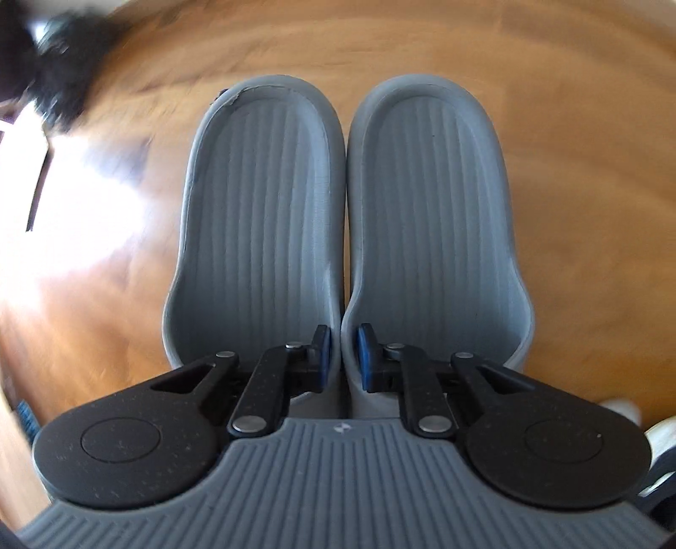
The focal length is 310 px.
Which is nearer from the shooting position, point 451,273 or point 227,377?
point 227,377

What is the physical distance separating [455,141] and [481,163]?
0.016m

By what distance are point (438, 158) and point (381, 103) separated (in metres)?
0.037

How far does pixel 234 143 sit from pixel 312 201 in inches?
2.01

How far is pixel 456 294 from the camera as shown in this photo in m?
0.136

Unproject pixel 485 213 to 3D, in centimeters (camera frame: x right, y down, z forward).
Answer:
(6.7, -2.2, 13.4)

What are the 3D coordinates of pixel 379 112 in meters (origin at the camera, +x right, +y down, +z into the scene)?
(0.018, -0.068, 0.133)

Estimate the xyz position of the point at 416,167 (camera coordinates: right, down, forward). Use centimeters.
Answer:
(3.5, -4.3, 13.7)

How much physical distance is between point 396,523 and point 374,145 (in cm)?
13.7

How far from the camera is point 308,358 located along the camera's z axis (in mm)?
99

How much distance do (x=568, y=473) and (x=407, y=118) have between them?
0.480 feet

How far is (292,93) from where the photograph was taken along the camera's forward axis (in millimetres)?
136

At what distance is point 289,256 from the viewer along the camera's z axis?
139 millimetres

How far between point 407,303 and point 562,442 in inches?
3.78

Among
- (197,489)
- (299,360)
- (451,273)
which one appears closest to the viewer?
(197,489)

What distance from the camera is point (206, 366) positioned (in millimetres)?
81

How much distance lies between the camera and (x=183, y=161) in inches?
10.28

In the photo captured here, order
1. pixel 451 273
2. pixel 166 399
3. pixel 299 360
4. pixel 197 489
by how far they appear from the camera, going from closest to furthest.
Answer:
pixel 197 489
pixel 166 399
pixel 299 360
pixel 451 273

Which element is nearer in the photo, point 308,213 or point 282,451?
point 282,451

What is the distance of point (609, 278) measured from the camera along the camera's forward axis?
0.132 metres

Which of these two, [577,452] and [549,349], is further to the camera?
[549,349]

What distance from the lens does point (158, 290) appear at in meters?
0.263

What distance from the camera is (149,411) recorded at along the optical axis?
0.054m
